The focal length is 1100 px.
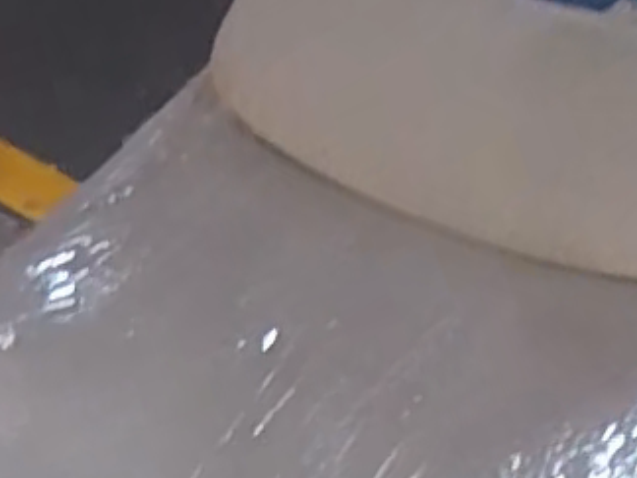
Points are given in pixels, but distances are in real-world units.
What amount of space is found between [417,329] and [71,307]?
0.223 m

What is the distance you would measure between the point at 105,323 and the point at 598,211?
336mm

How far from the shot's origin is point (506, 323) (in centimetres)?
72.4

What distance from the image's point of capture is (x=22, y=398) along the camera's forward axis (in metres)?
0.650

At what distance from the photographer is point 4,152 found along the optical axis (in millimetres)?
1898

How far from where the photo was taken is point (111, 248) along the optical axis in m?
0.728

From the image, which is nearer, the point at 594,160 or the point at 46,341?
the point at 46,341

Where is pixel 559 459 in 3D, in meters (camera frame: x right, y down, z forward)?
(0.145, 0.134, 0.674)

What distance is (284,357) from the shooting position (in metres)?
0.697

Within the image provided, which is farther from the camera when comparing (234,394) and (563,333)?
(563,333)

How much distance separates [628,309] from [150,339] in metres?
0.317

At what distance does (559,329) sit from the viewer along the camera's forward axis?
73.1 centimetres

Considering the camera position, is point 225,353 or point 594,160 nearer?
point 225,353

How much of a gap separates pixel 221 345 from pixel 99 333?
0.077 meters

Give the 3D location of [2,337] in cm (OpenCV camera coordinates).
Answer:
(-20.0, 6.2, 68.2)

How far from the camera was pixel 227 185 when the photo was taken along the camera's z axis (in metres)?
0.776

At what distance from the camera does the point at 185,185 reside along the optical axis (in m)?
0.775

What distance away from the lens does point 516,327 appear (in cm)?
72.5

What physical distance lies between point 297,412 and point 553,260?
0.211 meters

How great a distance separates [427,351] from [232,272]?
138 millimetres

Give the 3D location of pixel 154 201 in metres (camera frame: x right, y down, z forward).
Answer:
(-0.115, -0.026, 0.764)
